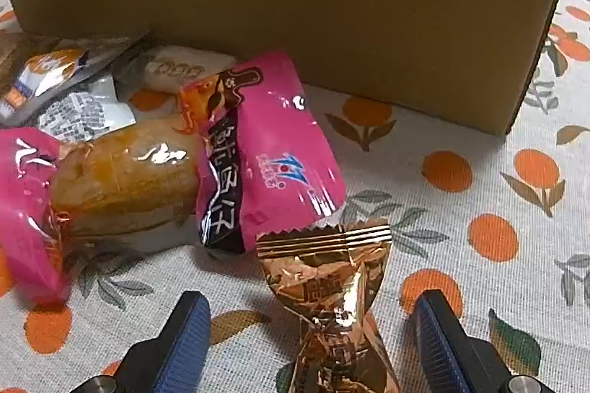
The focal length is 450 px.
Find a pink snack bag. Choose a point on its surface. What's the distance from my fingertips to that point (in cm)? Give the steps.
Where the fingertips would meet: pixel (316, 310), depth ≈ 12.9 cm
Pink snack bag: pixel (269, 174), depth ≈ 12.7 cm
Ahead = object depth - fingertip depth = 12.7 - 12.9 = -0.2 cm
Right of the fingertips ≈ -1.4 cm
Down from the fingertips ≈ -4.0 cm
Total distance = √(ahead² + right² + down²) = √((-0.2)² + (-1.4)² + (-4.0)²) = 4.2 cm
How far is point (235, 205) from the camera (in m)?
0.128
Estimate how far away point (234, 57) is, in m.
0.191
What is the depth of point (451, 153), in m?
0.166
